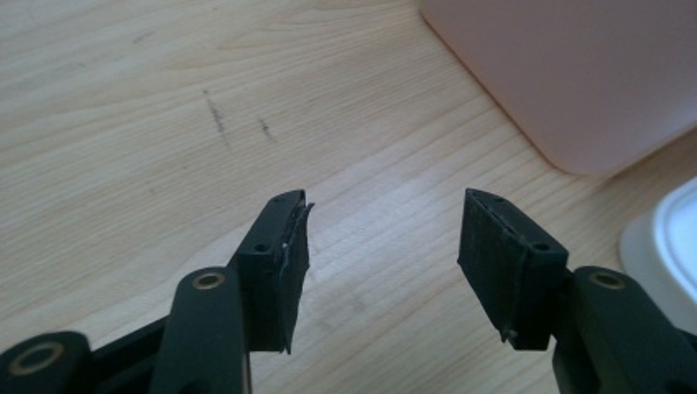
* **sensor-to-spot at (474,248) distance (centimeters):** 10
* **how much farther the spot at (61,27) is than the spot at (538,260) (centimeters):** 14
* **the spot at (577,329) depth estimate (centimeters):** 6
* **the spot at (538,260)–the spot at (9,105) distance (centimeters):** 26
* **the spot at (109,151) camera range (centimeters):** 18
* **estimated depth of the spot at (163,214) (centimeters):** 17
